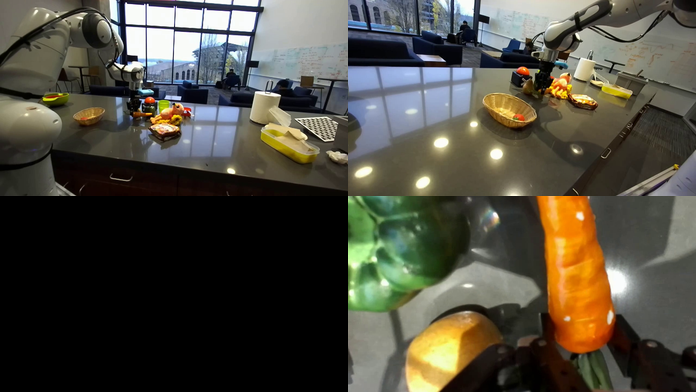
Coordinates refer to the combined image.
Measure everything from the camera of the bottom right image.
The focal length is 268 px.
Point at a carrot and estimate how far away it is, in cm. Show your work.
Position in the image: (579, 271)
Edge pixels: (546, 264), (602, 255)
Size in pixels = sqrt((602 - 546)**2 + (264 - 255)**2) = 57 px
True size ~ 3.1 cm
Depth = focal length * true size / size in pixels = 268 * 3.1 / 57 = 14.6 cm
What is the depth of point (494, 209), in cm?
17.9
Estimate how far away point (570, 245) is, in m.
0.137
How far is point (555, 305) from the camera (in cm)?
15.2
